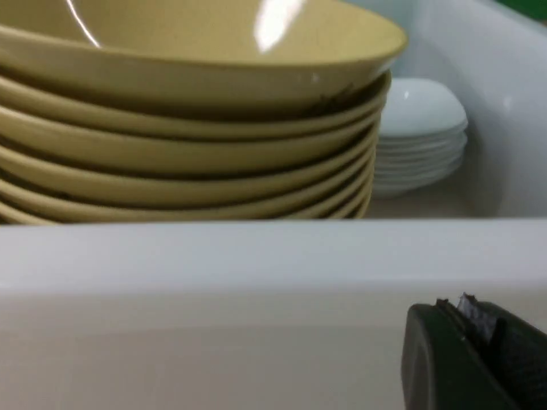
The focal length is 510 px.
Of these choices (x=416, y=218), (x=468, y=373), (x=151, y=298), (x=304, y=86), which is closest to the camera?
(x=468, y=373)

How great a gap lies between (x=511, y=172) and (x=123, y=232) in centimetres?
30.2

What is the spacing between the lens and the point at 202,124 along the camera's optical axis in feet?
0.554

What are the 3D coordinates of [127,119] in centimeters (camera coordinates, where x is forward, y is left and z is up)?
(16.3, 4.7, 2.7)

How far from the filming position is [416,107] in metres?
0.420

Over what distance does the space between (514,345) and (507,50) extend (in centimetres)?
34.3

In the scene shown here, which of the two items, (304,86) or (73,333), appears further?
(304,86)

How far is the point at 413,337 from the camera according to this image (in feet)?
0.373

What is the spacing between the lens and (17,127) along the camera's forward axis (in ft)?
0.561

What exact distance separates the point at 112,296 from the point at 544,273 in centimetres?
10.9

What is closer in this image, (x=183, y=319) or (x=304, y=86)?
(x=183, y=319)

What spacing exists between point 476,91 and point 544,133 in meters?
0.102

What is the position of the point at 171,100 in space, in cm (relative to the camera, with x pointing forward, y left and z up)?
(16.6, 3.3, 3.4)

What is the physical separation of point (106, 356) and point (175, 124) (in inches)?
2.94

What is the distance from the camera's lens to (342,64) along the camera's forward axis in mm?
179

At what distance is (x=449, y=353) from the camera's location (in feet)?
0.311

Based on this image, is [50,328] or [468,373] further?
[50,328]

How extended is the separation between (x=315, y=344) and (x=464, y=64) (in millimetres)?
382

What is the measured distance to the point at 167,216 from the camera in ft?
0.598

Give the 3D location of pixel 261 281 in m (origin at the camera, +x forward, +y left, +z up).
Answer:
(0.127, 0.003, -0.019)

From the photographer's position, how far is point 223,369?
0.455ft

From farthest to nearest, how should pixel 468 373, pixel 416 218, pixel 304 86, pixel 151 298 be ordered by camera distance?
pixel 416 218
pixel 304 86
pixel 151 298
pixel 468 373

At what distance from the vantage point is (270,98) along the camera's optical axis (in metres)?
0.176
